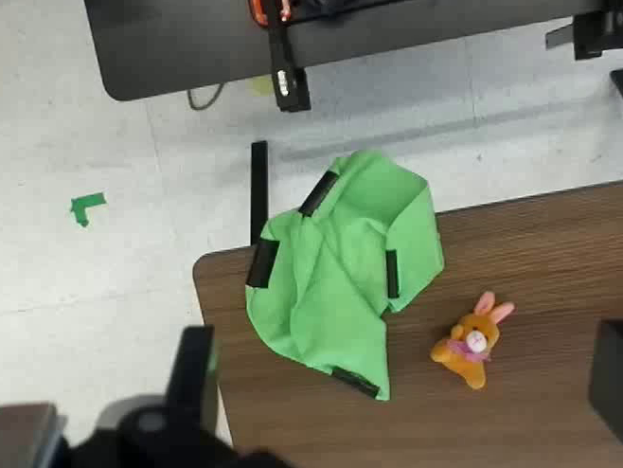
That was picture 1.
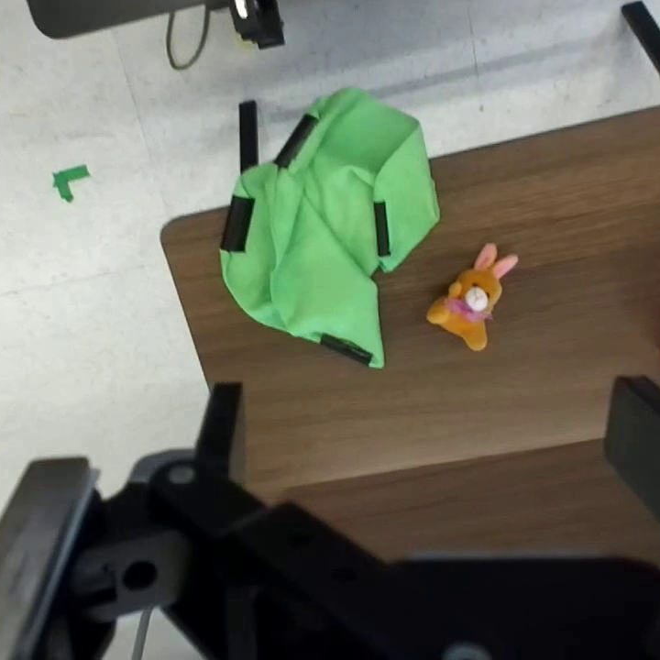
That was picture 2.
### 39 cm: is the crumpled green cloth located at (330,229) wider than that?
No.

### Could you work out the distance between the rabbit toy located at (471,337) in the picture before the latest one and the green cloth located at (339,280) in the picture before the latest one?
My estimate is 13.4 cm.

